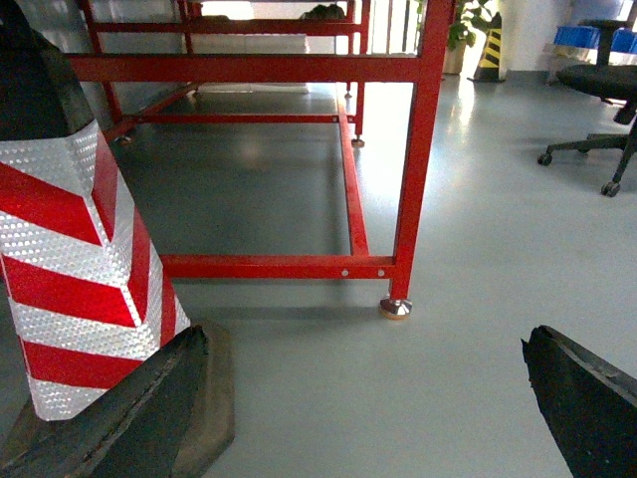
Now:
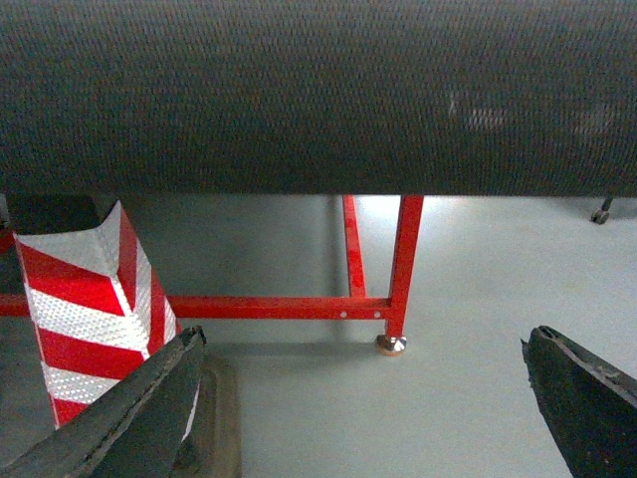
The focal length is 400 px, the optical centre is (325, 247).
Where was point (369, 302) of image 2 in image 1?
[372, 260]
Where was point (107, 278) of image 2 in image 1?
[80, 198]
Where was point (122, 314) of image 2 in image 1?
[98, 243]
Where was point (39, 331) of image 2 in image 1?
[4, 259]
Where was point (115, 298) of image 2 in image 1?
[90, 223]
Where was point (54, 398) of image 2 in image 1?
[23, 341]
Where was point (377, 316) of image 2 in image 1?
[381, 274]
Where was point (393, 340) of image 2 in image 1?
[398, 303]
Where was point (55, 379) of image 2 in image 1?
[23, 318]
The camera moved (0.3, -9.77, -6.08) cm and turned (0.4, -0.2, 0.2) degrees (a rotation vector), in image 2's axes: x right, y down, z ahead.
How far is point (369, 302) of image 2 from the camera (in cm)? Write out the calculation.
Match in image 1: (372, 260)
Lens distortion: small
Without the rotation = (372, 260) rotated by (-0.4, 0.2, -0.2) degrees = (373, 263)
Parallax in y = 263 − 302 = -39 px
Pixels from centre = 263 − 247 = 16 px
Depth = (focal length × move down − pixels from centre × move ahead) ÷ parallax = (400 × (-9.77) − 16 × (-6.08)) ÷ (-39) = (-3908 − (-97.28)) ÷ (-39) = -3810.72 ÷ (-39) = 97.7 cm
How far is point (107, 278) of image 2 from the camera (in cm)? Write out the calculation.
Match in image 1: (80, 198)
Lens distortion: small
Without the rotation = (80, 198) rotated by (-0.4, 0.2, -0.2) degrees = (82, 202)
Parallax in y = 202 − 278 = -76 px
Pixels from centre = 202 − 247 = -45 px
Depth = (focal length × move down − pixels from centre × move ahead) ÷ parallax = (400 × (-9.77) − (-45) × (-6.08)) ÷ (-76) = (-3908 − 273.6) ÷ (-76) = -4181.6 ÷ (-76) = 55.0 cm
